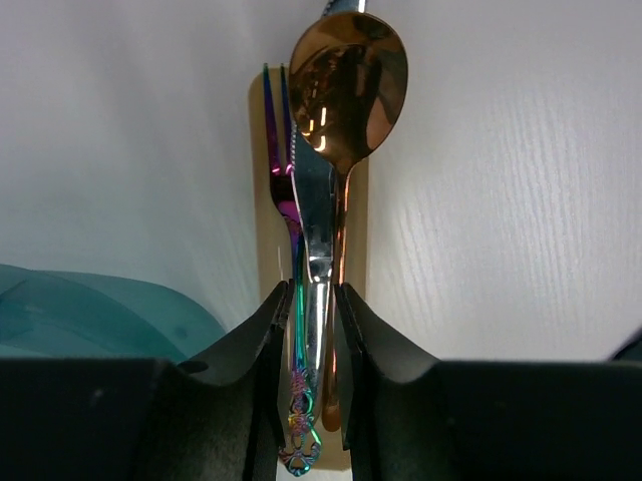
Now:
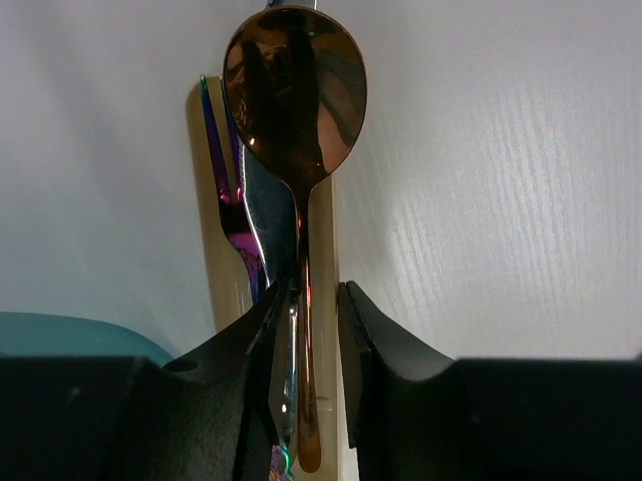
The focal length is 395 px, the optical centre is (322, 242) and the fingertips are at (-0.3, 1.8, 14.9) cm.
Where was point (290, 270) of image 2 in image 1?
[328, 237]
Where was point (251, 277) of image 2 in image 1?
[293, 241]
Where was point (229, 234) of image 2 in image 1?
[277, 201]
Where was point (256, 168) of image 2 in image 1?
[305, 148]
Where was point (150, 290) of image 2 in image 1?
[200, 256]
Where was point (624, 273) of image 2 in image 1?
[624, 255]
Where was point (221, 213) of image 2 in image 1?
[271, 184]
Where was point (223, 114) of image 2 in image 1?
[280, 98]
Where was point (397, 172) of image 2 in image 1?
[423, 155]
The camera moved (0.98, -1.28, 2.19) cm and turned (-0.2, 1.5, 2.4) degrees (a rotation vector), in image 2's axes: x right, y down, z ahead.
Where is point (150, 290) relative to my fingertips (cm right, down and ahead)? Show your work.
In image 1: (200, 256)
Lens distortion: small
Without the rotation = (200, 256) rotated by (0.2, -1.5, -2.4) degrees = (189, 260)
Shift in x = 189 - 150 = 39 px
Pixels from centre = 189 - 322 = -133 px
Depth = (focal length * move right - pixels from centre * move ahead) / shift = (395 * 0.98 - (-133) * 2.19) / 39 = (387.1 - (-291.27)) / 39 = 678.37 / 39 = 17.4 cm
Right of the camera = (x - centre x) * depth / focal length = (150 - 322) * 17.4 / 395 = -7.6 cm
Down from the camera = (y - centre y) * depth / focal length = (290 - 242) * 17.4 / 395 = 2.1 cm
Offset = (right, down, depth) - fingertips = (-7.6, 2.1, 17.4) - (-0.3, 1.8, 14.9) = (-7.3, 0.3, 2.5) cm
Between the fingers? no
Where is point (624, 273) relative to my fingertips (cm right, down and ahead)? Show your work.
In image 1: (624, 255)
Lens distortion: small
Without the rotation = (624, 255) rotated by (0.2, -1.5, -2.4) degrees = (608, 241)
Shift in y = 241 - 273 = -32 px
Pixels from centre = 241 - 242 = -1 px
Depth = (focal length * move down - pixels from centre * move ahead) / shift = (395 * (-1.28) - (-1) * 2.19) / (-32) = (-505.6 - (-2.19)) / (-32) = -503.41 / (-32) = 15.7 cm
Right of the camera ~ 12.2 cm
Down from the camera ~ 1.2 cm
Offset = (right, down, depth) - fingertips = (12.2, 1.2, 15.7) - (-0.3, 1.8, 14.9) = (12.5, -0.6, 0.8) cm
Between the fingers? no
